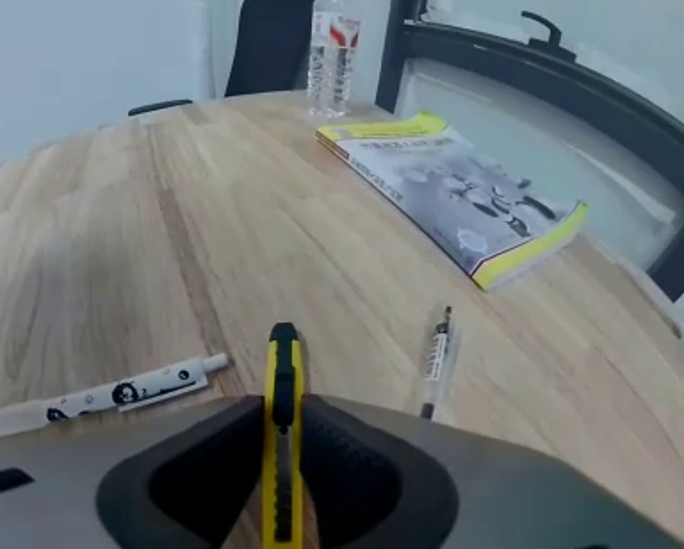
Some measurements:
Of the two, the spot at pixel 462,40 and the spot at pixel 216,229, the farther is the spot at pixel 462,40.
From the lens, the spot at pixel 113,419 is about 3.3 inches away.
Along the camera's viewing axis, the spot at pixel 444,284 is 7.1 inches out.
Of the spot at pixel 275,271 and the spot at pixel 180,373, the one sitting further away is the spot at pixel 275,271.
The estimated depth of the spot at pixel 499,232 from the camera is 8.2 inches.
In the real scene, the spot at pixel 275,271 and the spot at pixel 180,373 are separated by 3.2 inches, point to point.
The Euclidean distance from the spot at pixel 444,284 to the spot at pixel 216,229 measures 6.5 inches.
